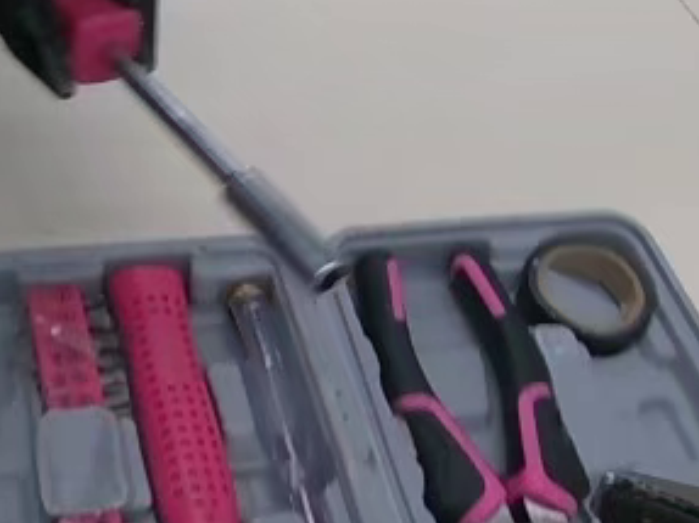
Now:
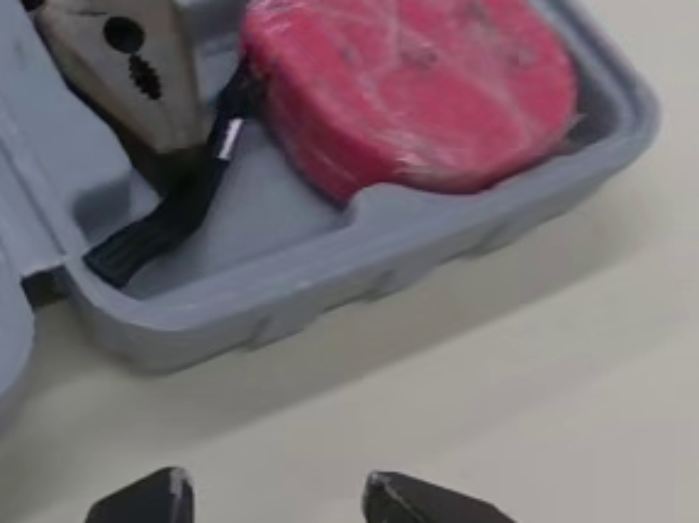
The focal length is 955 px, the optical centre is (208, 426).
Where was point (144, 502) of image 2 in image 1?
on the gripper
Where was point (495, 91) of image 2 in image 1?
out of view
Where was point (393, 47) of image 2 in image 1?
out of view
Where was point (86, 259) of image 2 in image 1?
out of view
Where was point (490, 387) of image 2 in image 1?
out of view
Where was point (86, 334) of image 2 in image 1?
out of view
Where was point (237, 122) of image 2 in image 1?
out of view
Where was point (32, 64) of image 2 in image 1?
out of view
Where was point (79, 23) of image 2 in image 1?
out of view
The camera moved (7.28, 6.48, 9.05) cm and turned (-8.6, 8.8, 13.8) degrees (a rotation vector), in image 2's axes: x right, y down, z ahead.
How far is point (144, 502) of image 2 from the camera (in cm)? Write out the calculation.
Match in image 1: it moves with the camera, so can't triangulate
Depth ≈ 8.6 cm
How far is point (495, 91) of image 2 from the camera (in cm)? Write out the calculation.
Match in image 1: out of view, so can't triangulate
Depth ≈ 17.3 cm
